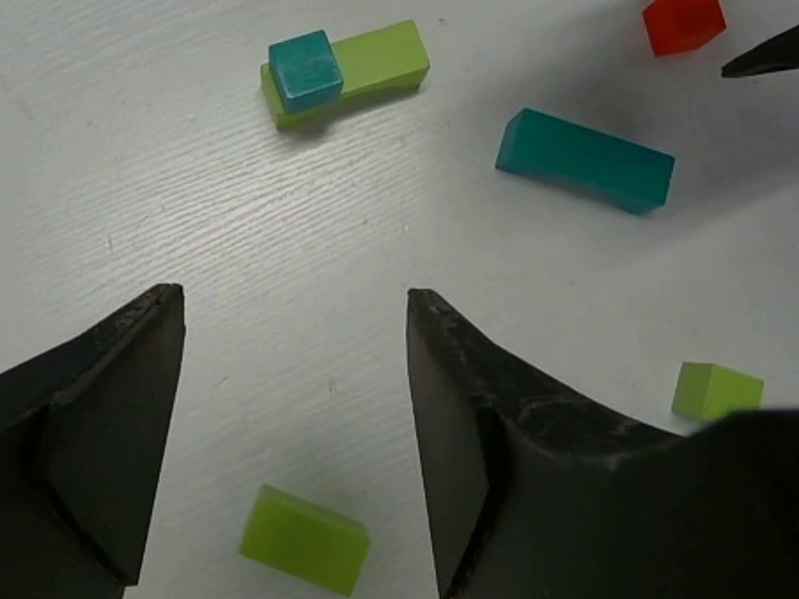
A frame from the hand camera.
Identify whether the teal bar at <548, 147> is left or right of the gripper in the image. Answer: Right.
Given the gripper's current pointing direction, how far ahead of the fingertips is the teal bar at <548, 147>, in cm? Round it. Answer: 15 centimeters.
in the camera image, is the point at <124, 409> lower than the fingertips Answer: Yes.
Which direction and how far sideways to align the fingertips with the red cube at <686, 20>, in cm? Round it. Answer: Right 18 centimeters.
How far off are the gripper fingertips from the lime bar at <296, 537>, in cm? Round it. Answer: 18 centimeters.
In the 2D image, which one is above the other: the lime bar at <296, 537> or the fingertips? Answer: The fingertips.
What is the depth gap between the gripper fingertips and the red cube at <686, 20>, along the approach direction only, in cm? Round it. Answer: 21 centimeters.
